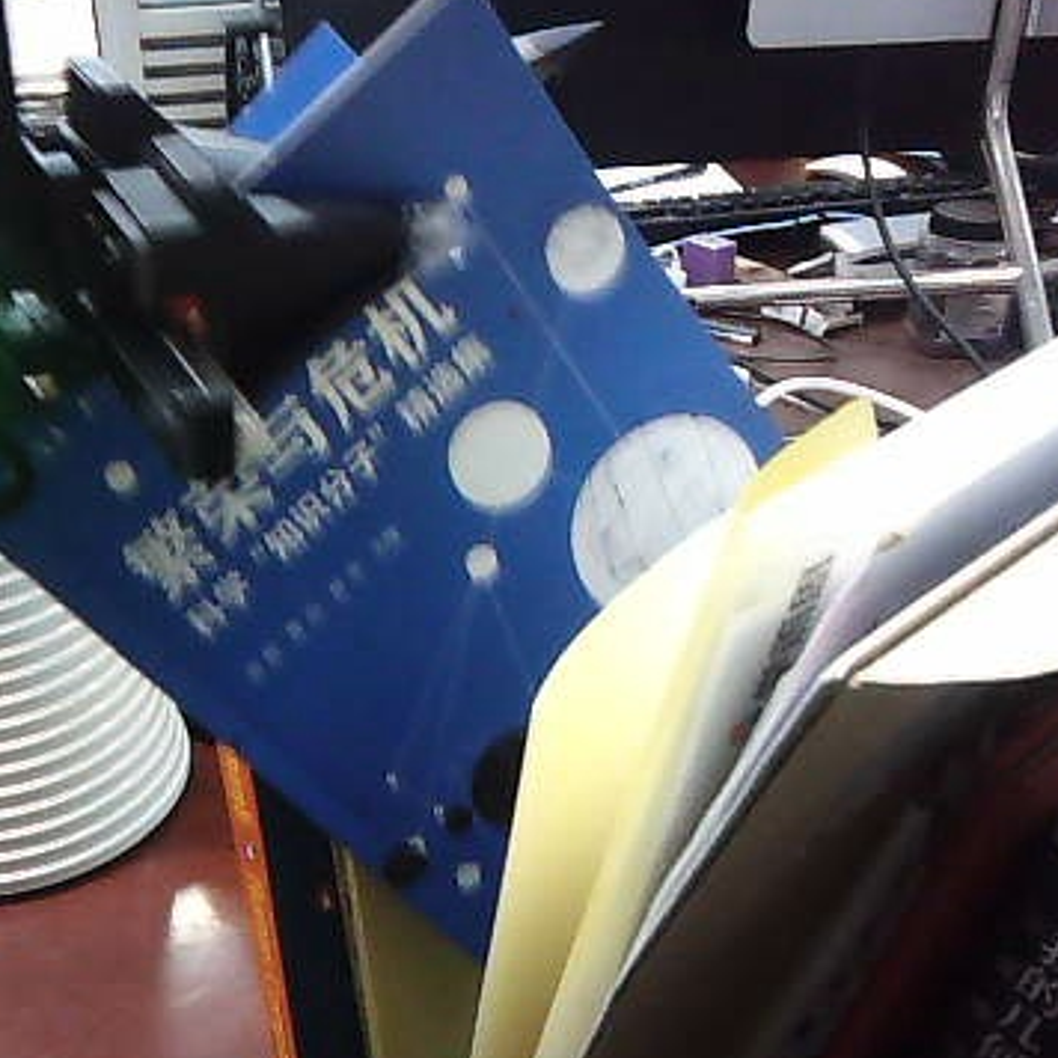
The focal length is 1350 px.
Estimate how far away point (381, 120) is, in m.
0.30
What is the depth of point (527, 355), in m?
0.33
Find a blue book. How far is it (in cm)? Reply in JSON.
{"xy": [524, 420], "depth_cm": 33.6}
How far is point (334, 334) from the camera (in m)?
0.31
